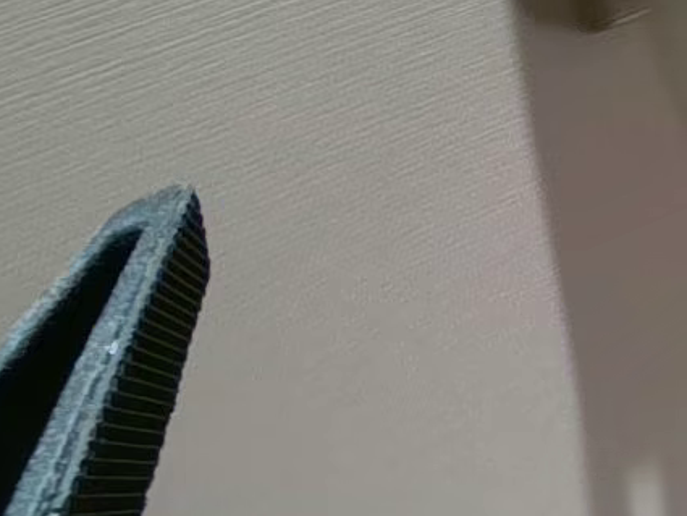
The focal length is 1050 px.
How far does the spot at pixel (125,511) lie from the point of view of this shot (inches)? Around 3.9 inches.
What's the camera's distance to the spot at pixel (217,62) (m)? Looks like 0.222 meters.
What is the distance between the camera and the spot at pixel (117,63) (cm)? It's roughly 21.7 centimeters from the lens.
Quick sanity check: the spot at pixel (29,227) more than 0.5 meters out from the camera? No.
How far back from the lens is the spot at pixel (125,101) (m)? 0.221 meters or so.
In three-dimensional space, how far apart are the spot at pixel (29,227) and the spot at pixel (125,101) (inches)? Approximately 1.3 inches.
